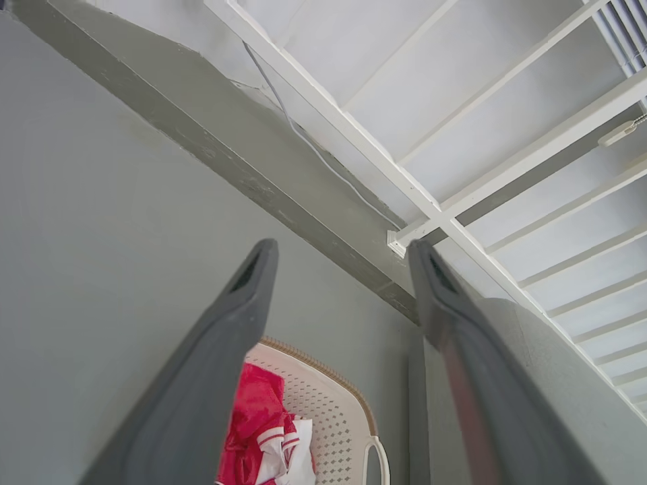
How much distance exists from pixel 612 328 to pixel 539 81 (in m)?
0.869

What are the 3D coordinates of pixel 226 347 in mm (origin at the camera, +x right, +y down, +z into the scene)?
(-21, 23, 74)

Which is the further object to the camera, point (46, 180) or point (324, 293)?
point (324, 293)

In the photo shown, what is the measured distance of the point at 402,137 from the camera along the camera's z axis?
3.288 feet

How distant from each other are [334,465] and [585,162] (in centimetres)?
101.4

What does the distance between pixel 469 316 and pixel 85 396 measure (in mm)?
475

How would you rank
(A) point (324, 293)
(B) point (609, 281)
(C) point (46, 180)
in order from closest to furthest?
(C) point (46, 180) → (A) point (324, 293) → (B) point (609, 281)

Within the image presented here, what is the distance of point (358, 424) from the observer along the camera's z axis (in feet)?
1.644

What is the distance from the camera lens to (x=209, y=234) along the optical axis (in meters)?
0.634

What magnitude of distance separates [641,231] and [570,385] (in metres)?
0.543

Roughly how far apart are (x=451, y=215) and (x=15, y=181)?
87.7 centimetres

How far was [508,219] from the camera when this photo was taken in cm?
107.5

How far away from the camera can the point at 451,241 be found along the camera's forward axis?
114.3 centimetres

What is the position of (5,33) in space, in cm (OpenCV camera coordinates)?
(-56.0, -36.7, 54.2)

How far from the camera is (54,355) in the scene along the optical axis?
0.389 m

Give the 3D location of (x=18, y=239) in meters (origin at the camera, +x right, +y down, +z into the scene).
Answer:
(-0.394, -0.004, 0.420)

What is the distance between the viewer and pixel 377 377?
29.15 inches

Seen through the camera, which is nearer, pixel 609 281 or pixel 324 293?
pixel 324 293

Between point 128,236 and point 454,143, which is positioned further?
point 454,143

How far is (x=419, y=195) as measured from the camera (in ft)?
2.734

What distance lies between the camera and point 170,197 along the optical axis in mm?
617

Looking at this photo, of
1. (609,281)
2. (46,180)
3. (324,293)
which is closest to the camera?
(46,180)

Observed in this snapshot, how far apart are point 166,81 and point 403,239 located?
0.695 metres
